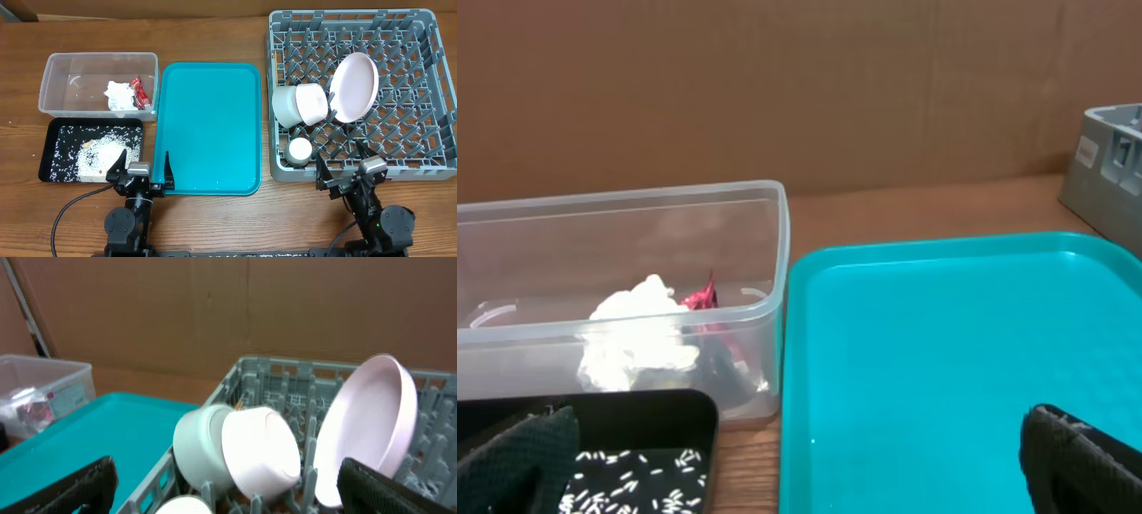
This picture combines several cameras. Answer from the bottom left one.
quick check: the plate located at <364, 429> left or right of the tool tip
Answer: right
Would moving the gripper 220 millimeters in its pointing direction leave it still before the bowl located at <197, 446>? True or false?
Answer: false
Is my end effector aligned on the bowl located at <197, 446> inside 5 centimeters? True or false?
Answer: false
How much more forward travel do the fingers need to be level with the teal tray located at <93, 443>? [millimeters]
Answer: 277 millimeters
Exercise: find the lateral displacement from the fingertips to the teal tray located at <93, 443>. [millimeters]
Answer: 254 millimeters left
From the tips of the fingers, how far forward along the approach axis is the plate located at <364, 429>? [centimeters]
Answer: 17.6 centimeters
